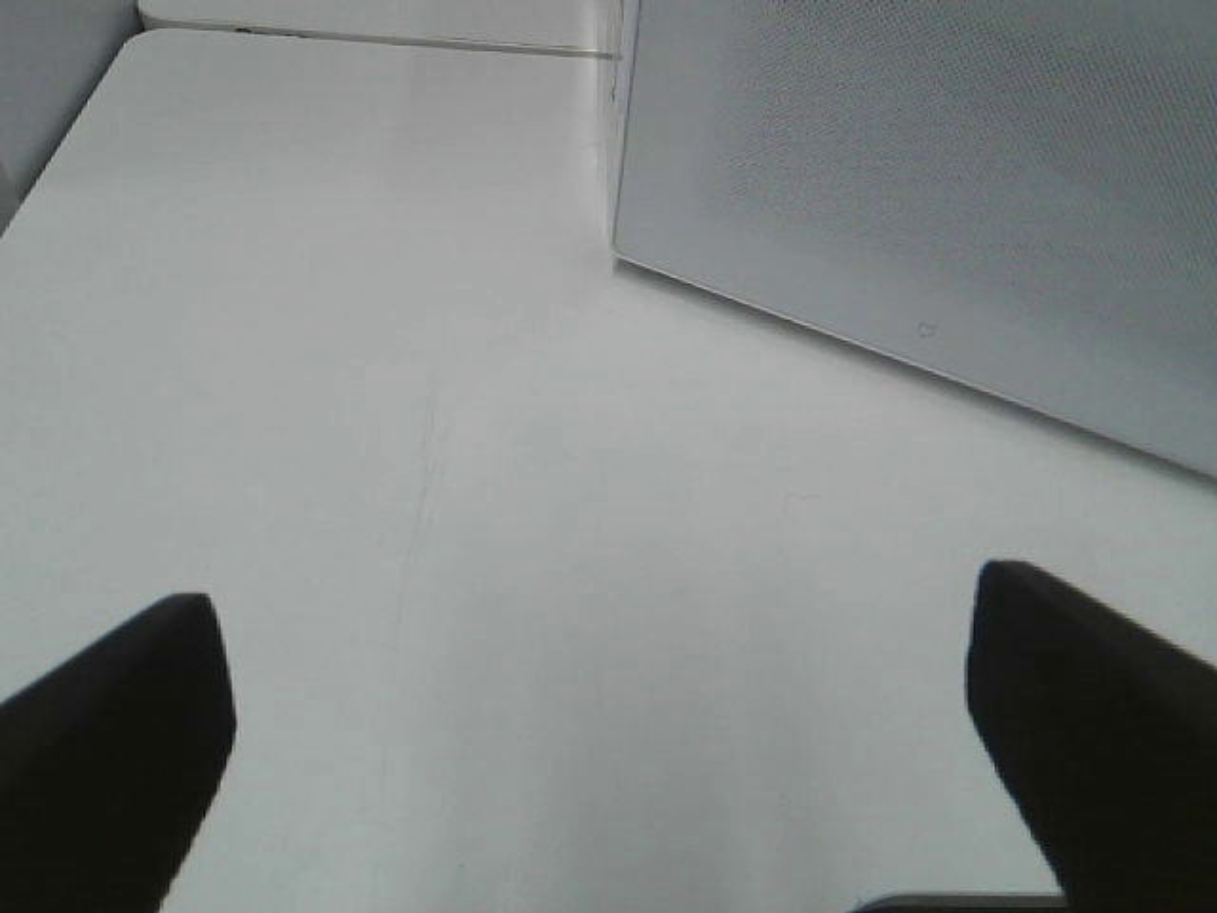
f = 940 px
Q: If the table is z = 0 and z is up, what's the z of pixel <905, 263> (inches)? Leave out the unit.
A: 3.1
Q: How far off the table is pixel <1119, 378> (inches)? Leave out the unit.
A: 2.0
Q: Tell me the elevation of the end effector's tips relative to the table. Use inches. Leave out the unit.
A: 9.8
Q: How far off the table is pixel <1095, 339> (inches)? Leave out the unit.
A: 2.7
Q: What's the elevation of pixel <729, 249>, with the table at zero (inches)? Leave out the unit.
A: 2.1
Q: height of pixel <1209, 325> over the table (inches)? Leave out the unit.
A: 3.8
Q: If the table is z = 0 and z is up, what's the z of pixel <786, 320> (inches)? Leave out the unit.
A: 0.0
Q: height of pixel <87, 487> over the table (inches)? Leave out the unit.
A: 0.0
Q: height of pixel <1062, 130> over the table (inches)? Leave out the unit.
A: 6.5
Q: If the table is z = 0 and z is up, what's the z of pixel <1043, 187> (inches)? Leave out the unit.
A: 5.5
